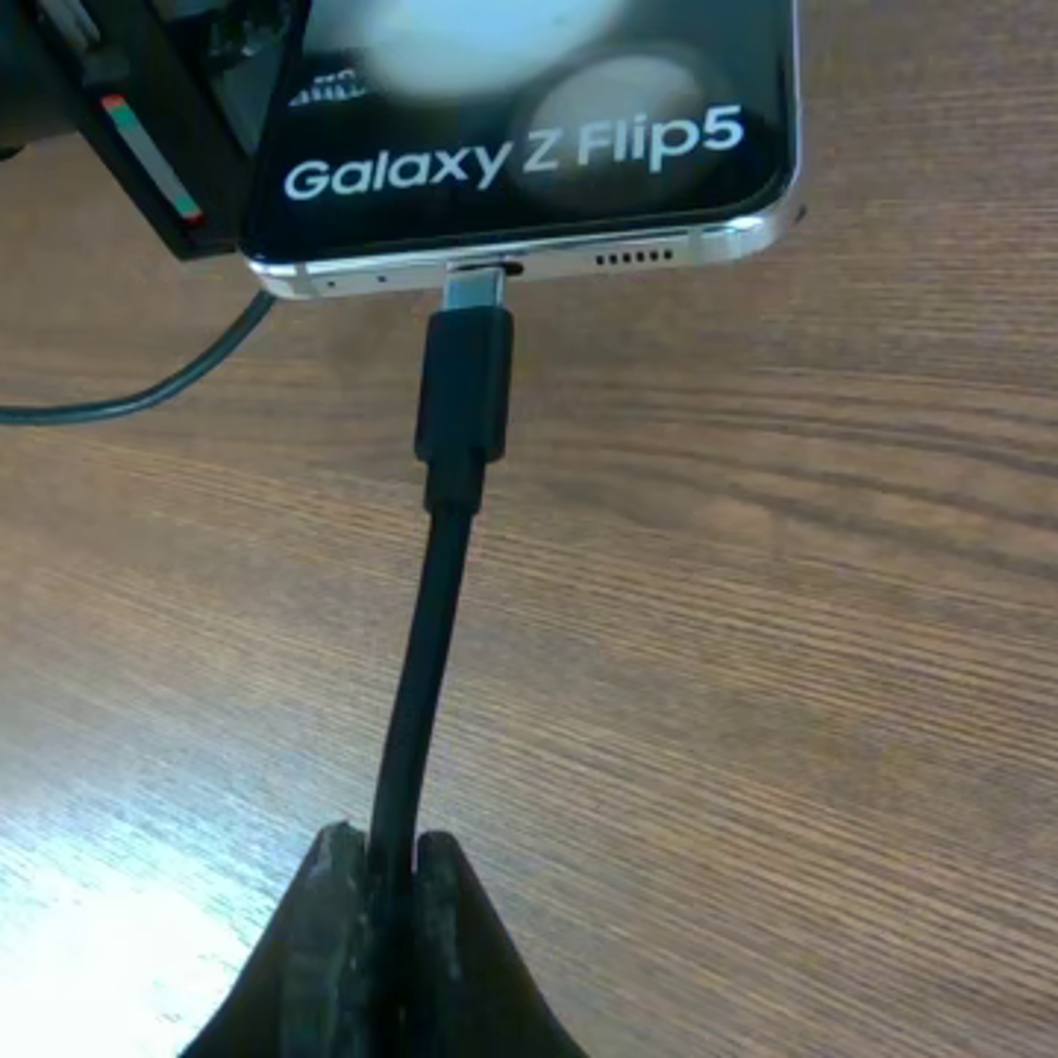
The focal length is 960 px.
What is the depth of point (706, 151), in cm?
11.1
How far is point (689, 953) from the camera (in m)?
0.22
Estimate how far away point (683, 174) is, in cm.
11.1
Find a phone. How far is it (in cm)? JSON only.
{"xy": [545, 136], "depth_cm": 12.0}
